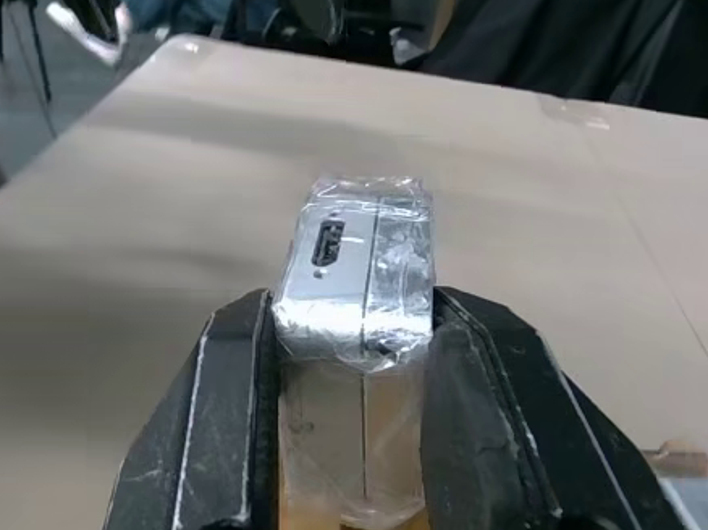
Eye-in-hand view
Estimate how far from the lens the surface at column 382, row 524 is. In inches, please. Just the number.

4.4

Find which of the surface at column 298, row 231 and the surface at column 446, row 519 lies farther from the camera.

surface at column 298, row 231

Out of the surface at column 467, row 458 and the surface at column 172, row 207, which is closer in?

surface at column 467, row 458

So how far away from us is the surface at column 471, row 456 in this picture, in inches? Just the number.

2.6

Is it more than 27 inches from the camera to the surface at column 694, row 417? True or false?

false

